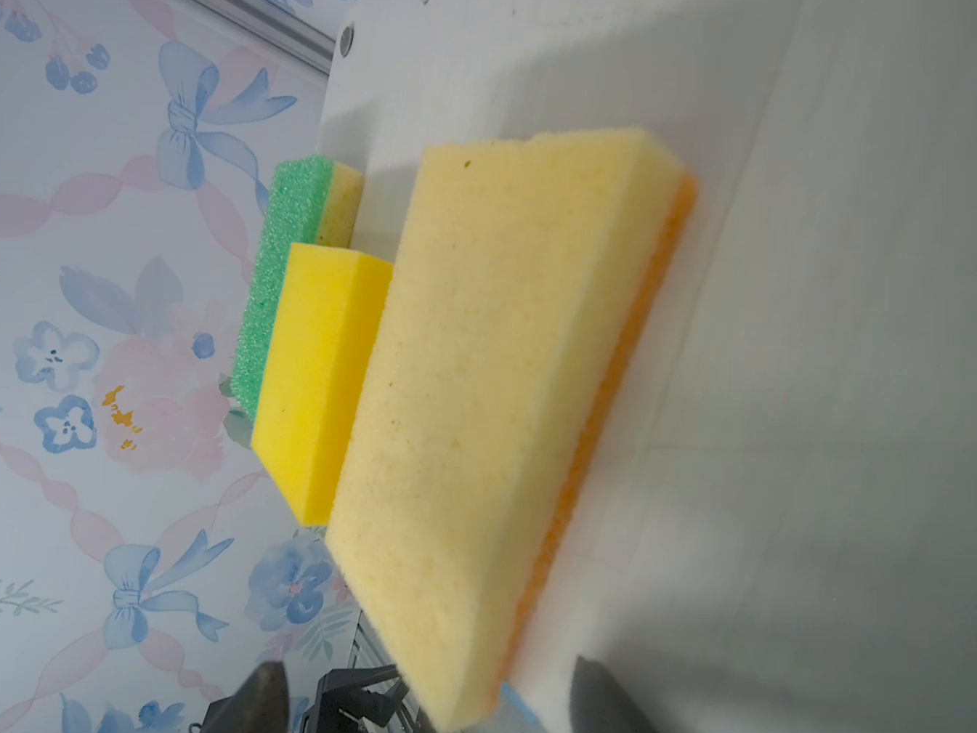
Question: in the photo, which way should the gripper shift sideways to get in line with the orange underside?
Answer: Right.

Question: Which way, right or left, should the green scourer be shifted to be centred horizontally in the image?
Answer: Right.

Question: versus the green scourer, is the orange underside farther or closer in camera depth?
Answer: Closer.

